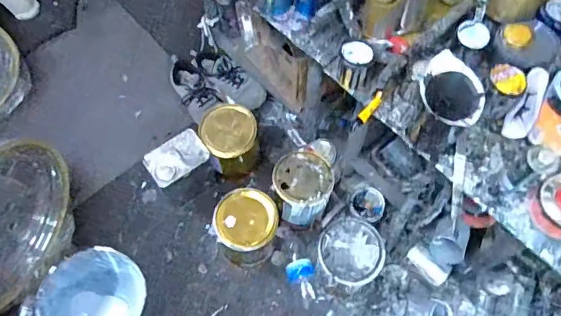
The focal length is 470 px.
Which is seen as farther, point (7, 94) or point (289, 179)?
point (7, 94)

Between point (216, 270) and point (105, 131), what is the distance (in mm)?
847

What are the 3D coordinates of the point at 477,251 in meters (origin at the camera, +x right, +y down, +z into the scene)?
(0.504, 0.239, 1.201)

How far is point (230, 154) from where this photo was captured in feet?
4.073

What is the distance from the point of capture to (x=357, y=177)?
4.608 ft

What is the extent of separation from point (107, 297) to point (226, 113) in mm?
863

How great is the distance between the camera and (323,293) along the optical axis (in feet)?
4.315

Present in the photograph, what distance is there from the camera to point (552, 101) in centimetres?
79.3

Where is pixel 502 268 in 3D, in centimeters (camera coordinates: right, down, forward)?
(55.6, 27.6, 117.7)

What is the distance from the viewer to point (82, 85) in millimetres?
1793

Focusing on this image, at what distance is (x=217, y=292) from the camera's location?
4.316 feet

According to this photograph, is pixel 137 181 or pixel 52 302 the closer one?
pixel 52 302

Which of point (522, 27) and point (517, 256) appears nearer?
point (522, 27)

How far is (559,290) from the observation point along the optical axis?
1080 mm

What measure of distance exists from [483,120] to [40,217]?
45.45 inches

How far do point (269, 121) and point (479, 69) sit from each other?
0.708m

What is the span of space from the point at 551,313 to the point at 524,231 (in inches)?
15.53

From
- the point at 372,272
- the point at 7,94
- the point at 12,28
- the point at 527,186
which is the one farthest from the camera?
the point at 12,28

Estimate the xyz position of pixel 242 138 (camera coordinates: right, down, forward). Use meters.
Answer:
(-0.101, -0.052, 1.261)

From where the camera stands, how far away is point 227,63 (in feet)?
4.851

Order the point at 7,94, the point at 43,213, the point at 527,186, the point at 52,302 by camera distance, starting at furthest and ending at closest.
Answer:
the point at 7,94
the point at 43,213
the point at 527,186
the point at 52,302

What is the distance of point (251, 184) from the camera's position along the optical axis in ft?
4.773

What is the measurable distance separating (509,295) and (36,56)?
1686mm
